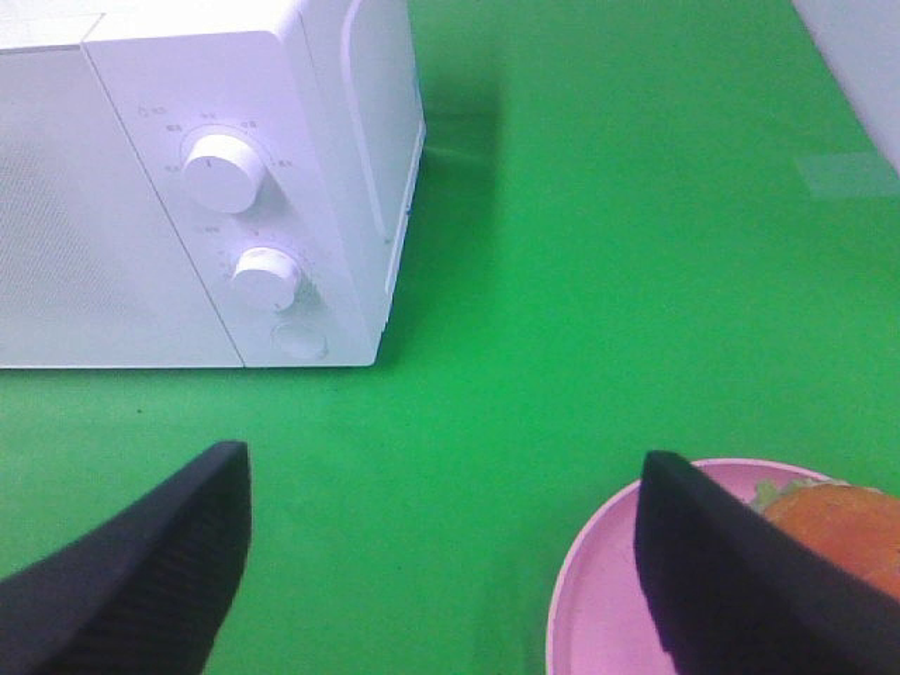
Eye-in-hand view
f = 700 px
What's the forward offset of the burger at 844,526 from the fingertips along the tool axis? 4.8 inches forward.
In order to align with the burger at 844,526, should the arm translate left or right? The answer is right.
